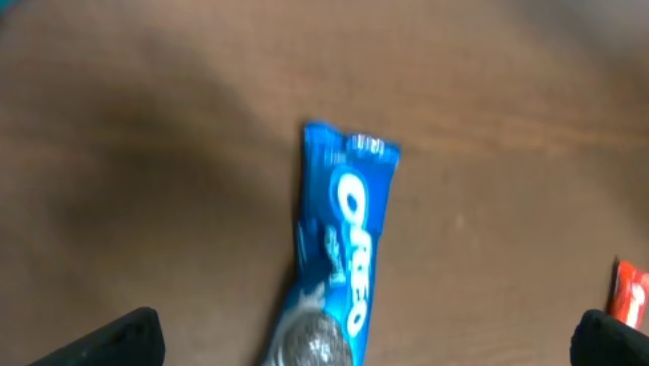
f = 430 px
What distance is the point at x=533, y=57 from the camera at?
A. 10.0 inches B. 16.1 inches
B.
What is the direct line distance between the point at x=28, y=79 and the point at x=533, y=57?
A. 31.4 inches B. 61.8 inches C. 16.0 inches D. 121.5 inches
C.
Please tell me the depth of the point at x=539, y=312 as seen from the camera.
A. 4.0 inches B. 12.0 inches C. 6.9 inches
B.
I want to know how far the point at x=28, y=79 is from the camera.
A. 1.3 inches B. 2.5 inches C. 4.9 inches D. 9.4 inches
D.
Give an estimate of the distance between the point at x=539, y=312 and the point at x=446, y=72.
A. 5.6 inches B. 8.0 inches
B.
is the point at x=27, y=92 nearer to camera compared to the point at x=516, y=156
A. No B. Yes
B.
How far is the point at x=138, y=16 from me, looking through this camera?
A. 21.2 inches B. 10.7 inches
B.
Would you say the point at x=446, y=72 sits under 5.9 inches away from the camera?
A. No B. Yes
A.
